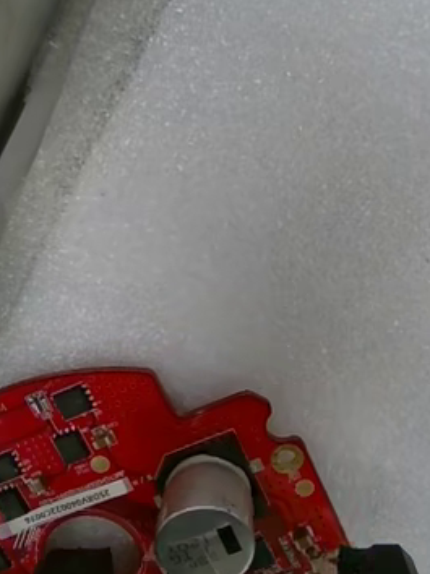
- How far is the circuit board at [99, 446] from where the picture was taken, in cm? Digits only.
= 11.6
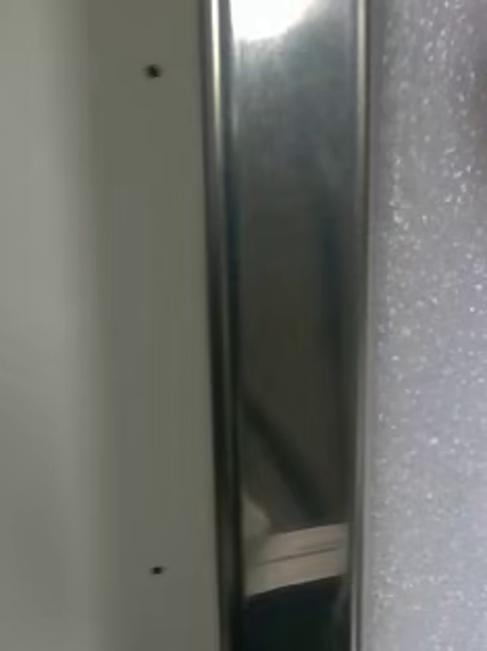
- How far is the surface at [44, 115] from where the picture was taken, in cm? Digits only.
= 10.2
